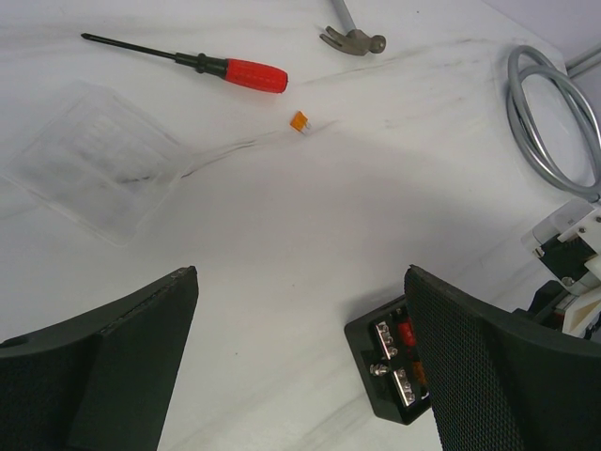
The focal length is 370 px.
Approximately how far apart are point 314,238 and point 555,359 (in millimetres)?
269

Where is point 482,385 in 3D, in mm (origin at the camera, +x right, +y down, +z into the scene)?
(42, 37, 84)

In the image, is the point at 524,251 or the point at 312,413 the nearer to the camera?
the point at 312,413

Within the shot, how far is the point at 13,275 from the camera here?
220mm

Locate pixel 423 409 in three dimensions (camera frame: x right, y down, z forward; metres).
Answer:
(0.099, 0.147, 0.293)

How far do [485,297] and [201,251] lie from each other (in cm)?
32.5

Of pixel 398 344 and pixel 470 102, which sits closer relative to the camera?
pixel 398 344

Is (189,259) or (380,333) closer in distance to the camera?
(189,259)

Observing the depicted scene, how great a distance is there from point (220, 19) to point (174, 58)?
74mm

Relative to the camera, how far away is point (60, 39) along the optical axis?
0.885 feet

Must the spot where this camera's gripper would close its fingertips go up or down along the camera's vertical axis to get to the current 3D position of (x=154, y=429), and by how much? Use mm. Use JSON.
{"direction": "down", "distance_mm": 42}

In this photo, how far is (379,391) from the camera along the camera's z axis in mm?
296

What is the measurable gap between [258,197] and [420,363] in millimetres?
195

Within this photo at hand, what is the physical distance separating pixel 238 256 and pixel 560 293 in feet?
0.756

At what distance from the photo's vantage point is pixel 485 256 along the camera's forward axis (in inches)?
17.19

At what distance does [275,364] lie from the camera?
281 millimetres

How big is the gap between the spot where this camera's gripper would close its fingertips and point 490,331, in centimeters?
8.4

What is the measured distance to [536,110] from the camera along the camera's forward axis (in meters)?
0.613

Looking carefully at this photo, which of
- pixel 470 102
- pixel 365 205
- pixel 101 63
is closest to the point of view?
pixel 101 63

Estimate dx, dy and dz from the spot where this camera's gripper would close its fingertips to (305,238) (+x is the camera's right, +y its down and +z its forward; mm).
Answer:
(11, -8, 173)

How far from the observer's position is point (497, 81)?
567mm

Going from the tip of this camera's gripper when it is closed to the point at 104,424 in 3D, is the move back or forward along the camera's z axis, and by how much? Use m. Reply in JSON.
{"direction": "back", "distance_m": 0.069}

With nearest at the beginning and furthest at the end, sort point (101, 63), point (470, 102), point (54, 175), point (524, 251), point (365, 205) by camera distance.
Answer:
point (54, 175), point (101, 63), point (365, 205), point (524, 251), point (470, 102)

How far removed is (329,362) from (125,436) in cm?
23.0

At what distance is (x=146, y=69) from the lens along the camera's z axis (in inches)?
11.61

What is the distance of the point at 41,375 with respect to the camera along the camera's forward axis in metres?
0.061

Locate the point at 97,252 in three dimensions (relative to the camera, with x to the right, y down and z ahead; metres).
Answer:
(-0.136, 0.017, 0.244)
